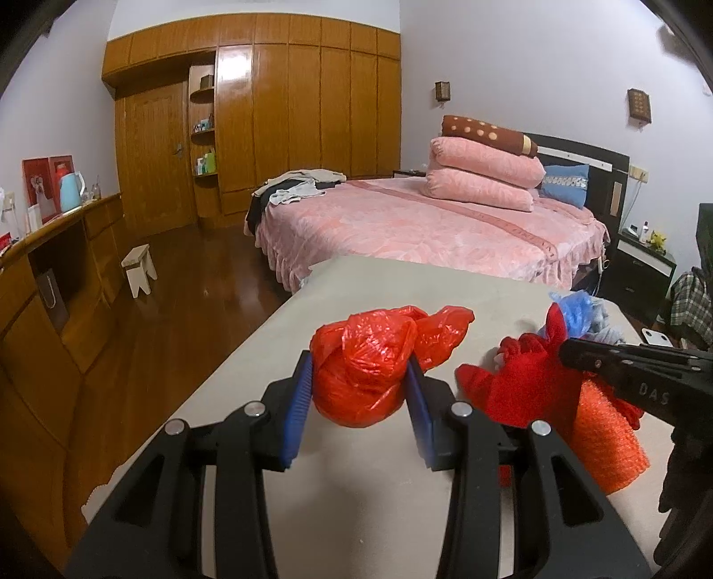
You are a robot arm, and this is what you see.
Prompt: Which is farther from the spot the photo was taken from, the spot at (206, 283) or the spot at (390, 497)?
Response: the spot at (206, 283)

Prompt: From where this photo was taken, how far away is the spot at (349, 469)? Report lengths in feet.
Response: 0.6 feet

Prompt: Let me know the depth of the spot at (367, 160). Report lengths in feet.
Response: 10.5 feet

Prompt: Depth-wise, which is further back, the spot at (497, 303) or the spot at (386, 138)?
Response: the spot at (386, 138)

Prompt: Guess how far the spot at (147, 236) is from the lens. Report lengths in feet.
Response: 8.6 feet

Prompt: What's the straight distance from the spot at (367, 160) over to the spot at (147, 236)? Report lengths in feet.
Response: 9.8 feet

